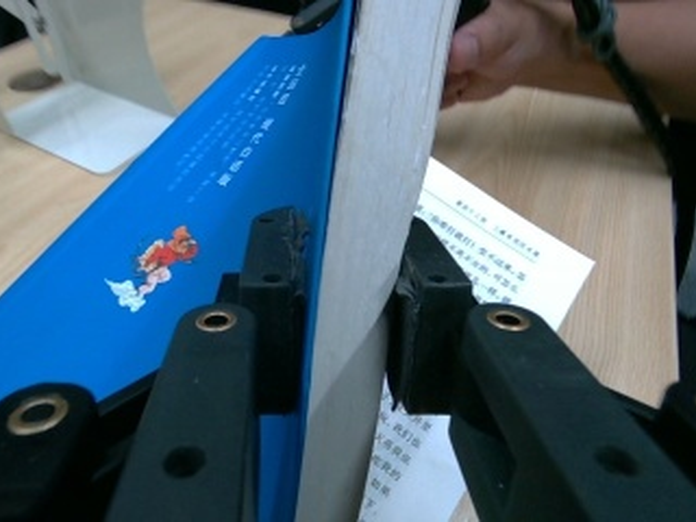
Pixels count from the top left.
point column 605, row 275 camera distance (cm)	28.1
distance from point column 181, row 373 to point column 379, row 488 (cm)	14.8
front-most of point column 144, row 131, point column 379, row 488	point column 379, row 488
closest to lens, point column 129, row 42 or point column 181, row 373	point column 181, row 373
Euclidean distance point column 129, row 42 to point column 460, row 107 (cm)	27.0
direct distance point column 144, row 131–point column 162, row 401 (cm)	34.4
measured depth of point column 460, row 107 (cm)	41.2
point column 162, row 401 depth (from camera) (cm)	5.7
